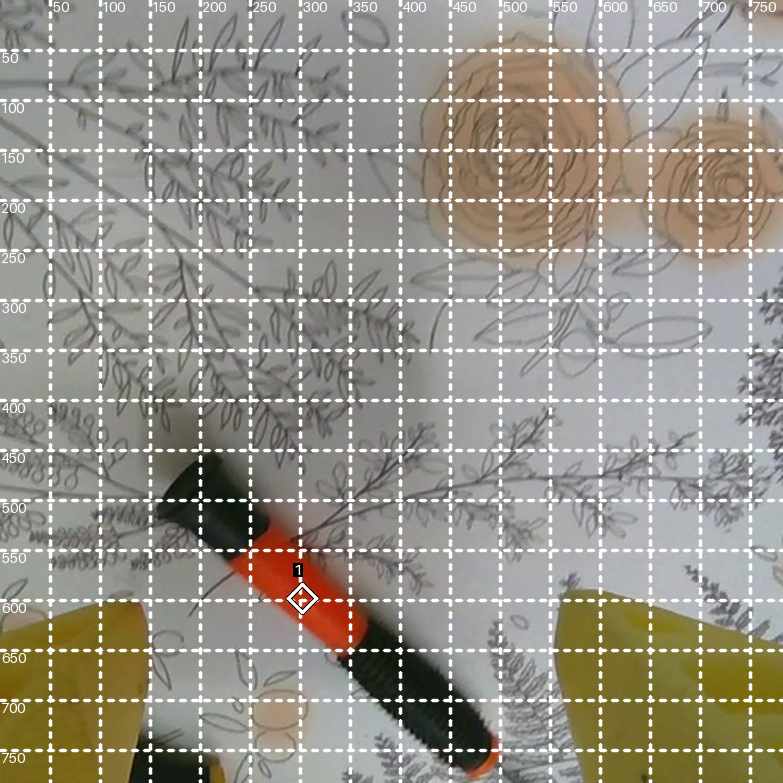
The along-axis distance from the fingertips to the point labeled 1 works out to 0.034 metres.
